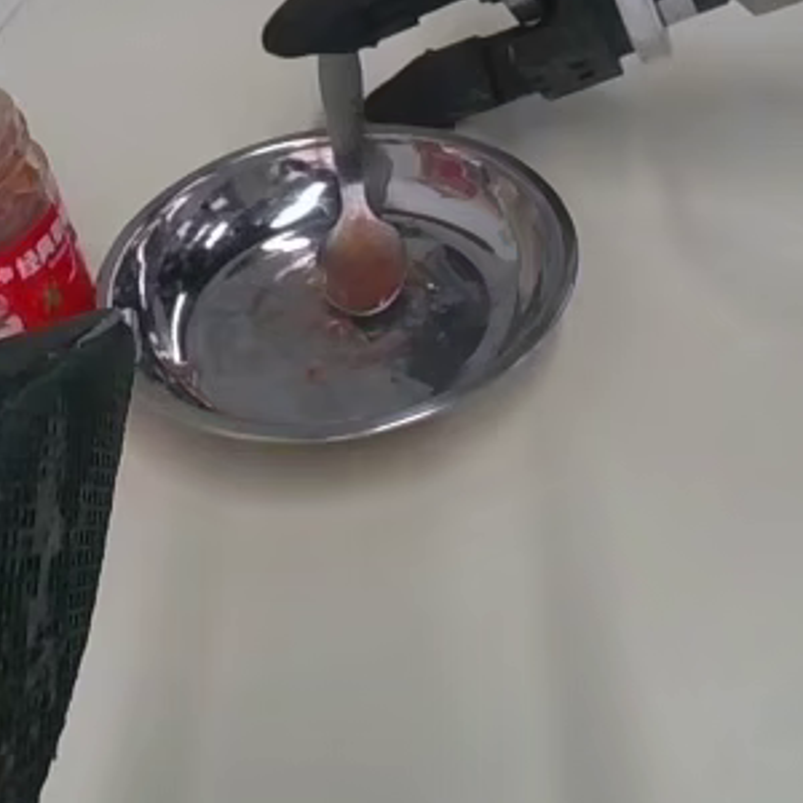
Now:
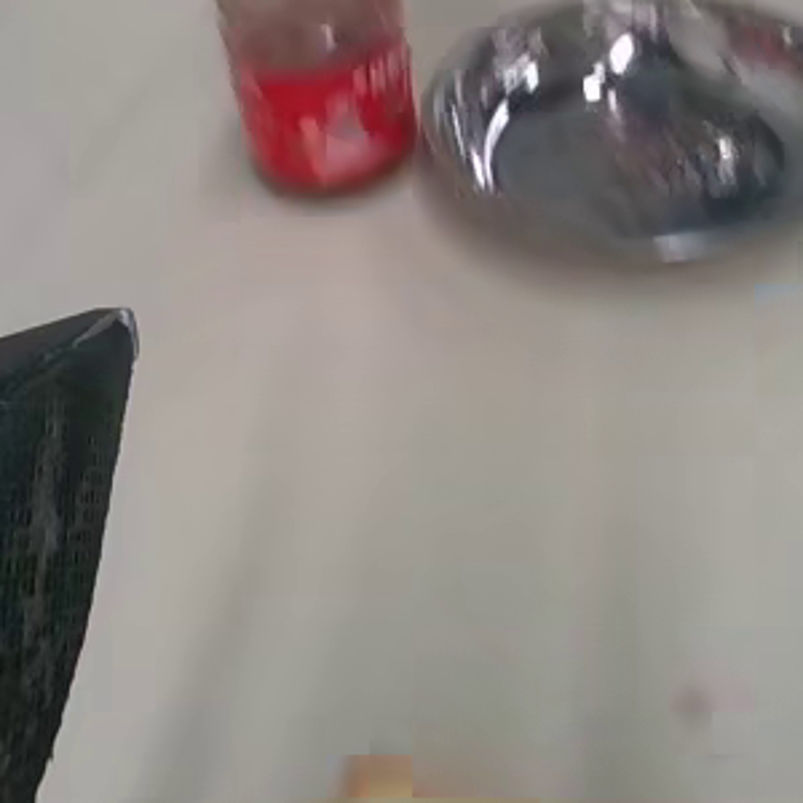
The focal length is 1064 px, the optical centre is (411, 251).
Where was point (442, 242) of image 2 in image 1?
[126, 441]
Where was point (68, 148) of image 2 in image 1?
out of view
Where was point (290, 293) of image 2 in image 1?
out of view
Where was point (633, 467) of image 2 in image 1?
[328, 705]
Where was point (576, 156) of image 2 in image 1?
[271, 321]
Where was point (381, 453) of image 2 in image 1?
hidden
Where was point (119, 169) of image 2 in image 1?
out of view
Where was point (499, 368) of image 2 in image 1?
[183, 595]
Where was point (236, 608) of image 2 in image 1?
out of view
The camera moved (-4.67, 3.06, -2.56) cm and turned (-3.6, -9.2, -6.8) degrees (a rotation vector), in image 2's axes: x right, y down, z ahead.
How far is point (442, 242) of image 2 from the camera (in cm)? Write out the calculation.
Same point in image 1: (126, 441)
Lens distortion: small
Corrected for the turn = (126, 441) rotated by (3.6, 9.2, 6.8) degrees = (289, 344)
Parallax in x = 289 - 442 = -153 px
Pixels from centre = 289 - 411 = -122 px
Depth = (focal length × move right - pixels from centre × move ahead) / parallax = (1064 × (-4.67) - (-122) × (-2.56)) / (-153) = (-4968.88 - 312.32) / (-153) = -5281.2 / (-153) = 34.5 cm
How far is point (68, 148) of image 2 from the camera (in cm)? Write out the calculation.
Same point in image 1: out of view, so can't triangulate
Depth by eye ≈ 41.2 cm
